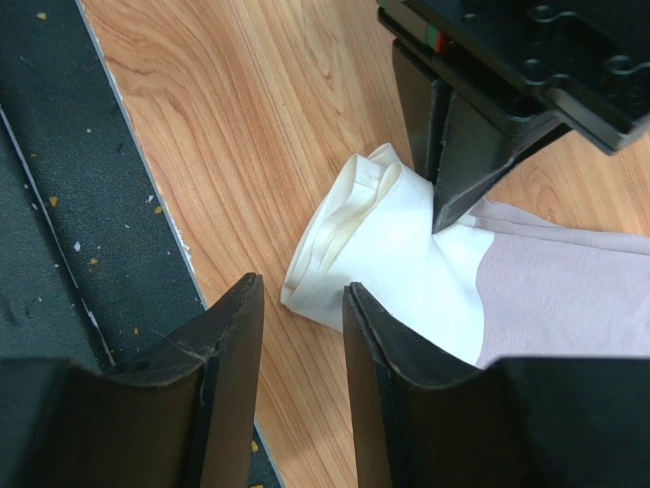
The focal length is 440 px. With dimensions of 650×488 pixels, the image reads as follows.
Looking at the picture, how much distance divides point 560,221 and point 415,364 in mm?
179

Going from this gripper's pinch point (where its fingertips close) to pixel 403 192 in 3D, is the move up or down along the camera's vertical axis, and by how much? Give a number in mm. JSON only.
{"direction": "up", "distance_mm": 34}

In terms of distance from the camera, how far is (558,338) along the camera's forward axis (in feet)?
0.704

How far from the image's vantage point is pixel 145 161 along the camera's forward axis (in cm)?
15.2

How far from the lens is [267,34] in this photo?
0.567ft

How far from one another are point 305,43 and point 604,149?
125mm

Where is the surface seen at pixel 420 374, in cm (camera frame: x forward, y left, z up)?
(7.2, -1.6, -2.1)

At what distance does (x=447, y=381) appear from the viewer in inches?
2.71

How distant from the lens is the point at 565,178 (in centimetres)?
22.7

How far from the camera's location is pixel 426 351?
0.088 m

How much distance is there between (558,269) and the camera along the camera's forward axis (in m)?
0.215

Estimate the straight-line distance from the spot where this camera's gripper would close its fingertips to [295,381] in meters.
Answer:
0.039

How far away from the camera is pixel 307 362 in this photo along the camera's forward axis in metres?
0.167

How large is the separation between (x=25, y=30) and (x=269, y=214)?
0.372 ft

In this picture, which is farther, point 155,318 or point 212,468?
point 155,318

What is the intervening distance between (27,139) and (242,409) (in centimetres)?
12.6

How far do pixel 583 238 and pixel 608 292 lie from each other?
0.031 m

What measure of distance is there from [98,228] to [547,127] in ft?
0.495

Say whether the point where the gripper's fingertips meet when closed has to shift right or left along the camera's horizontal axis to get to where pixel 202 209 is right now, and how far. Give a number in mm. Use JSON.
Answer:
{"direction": "left", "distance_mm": 37}

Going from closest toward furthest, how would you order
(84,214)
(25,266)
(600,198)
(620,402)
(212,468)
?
(620,402) → (212,468) → (25,266) → (84,214) → (600,198)

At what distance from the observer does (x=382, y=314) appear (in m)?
0.111

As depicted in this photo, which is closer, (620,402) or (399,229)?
(620,402)

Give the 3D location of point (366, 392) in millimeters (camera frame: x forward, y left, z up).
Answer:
(102, -10, -34)

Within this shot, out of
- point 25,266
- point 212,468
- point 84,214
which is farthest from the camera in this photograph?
point 84,214

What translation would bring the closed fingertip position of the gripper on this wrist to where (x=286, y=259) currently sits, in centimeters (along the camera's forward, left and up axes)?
(1.8, 0.8, 1.1)

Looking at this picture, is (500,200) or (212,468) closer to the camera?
(212,468)

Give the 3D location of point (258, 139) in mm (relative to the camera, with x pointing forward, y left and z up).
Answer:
(167, 26, 40)
